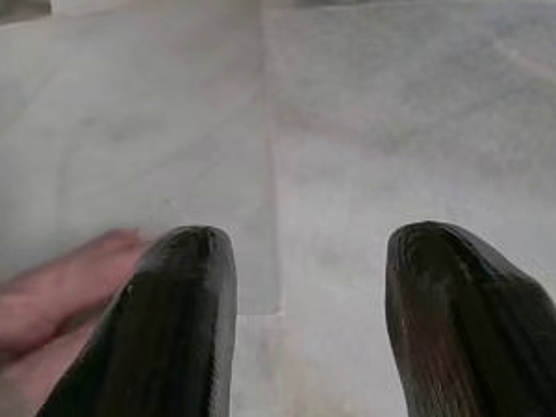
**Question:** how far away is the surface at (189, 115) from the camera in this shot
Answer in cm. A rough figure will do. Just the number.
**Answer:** 74

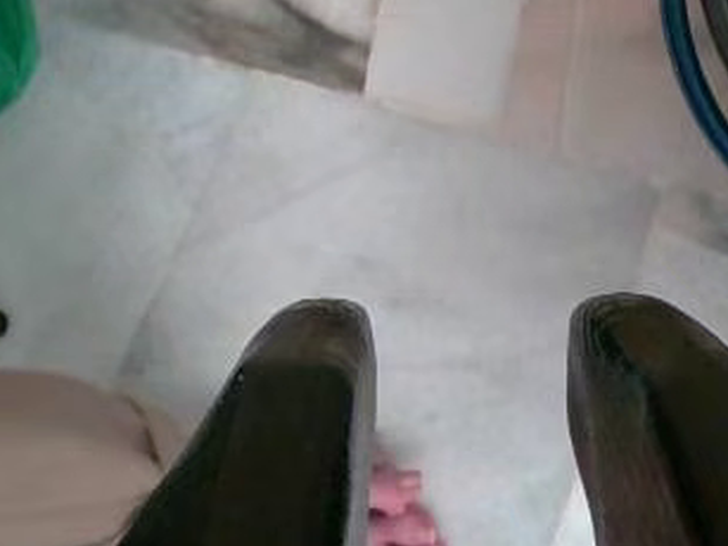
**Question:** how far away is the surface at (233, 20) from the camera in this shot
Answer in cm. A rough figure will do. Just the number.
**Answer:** 77

